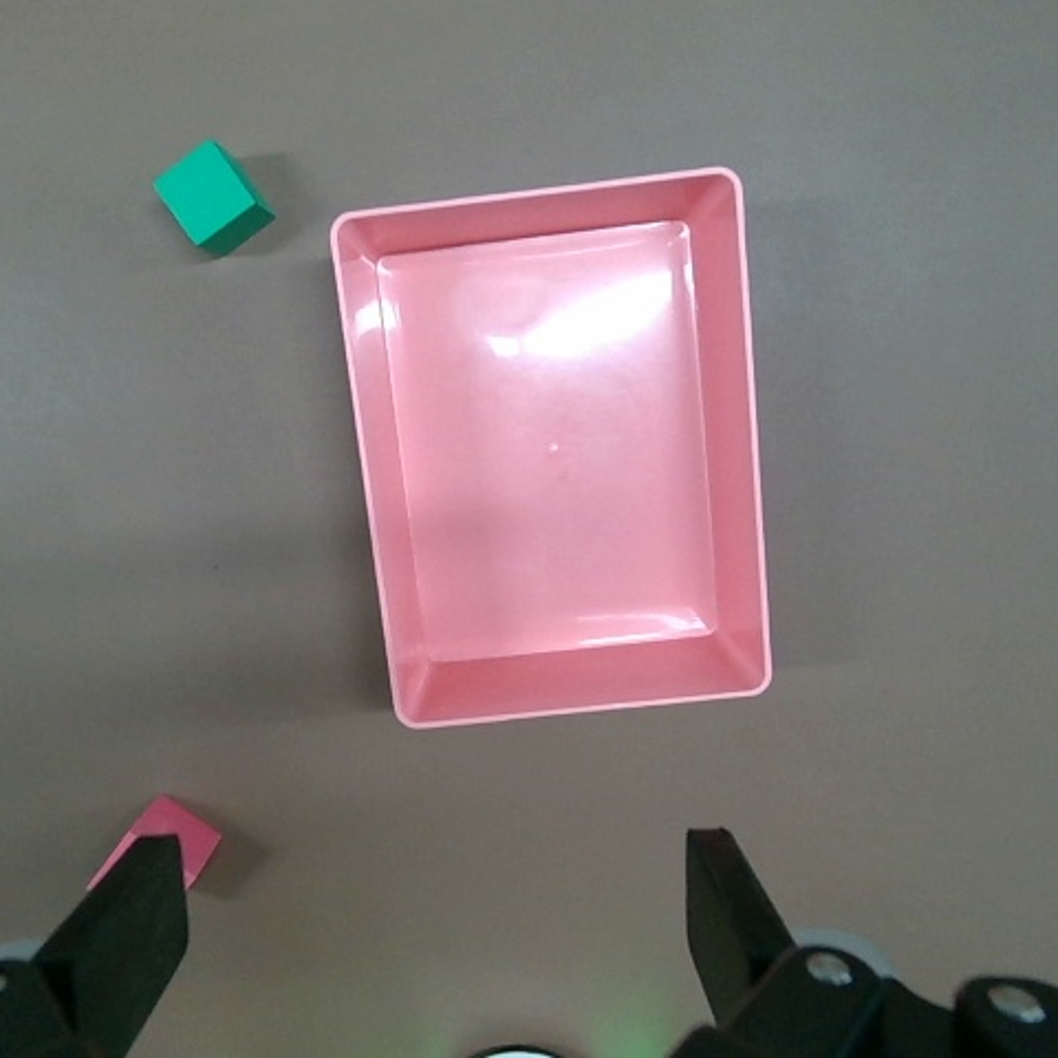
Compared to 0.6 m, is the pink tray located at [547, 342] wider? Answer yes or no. no
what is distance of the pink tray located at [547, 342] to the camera 0.60 m
